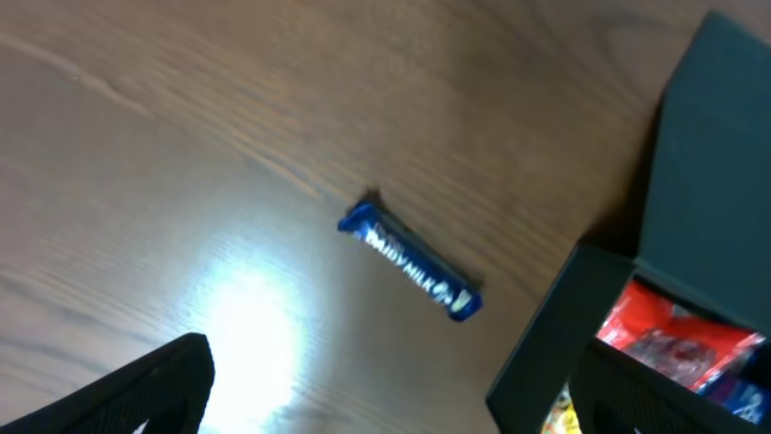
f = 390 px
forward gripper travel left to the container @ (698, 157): 25 cm
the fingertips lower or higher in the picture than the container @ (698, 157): lower
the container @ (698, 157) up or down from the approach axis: down
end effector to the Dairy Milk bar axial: 22 cm
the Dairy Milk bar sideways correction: 2 cm to the right
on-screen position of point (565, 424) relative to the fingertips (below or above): below
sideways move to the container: 27 cm to the right
